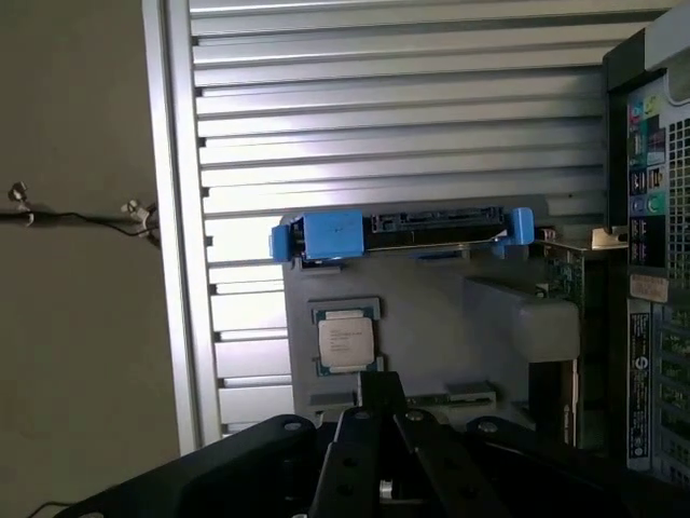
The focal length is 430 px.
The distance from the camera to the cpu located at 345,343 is 326mm.
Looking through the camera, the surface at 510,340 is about 224mm away.
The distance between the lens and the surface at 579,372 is 269mm.
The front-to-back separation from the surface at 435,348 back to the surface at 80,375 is 839mm.
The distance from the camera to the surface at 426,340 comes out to 341mm.
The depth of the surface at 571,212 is 346mm.
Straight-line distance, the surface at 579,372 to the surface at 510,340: 82mm.
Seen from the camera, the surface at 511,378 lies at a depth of 340mm.
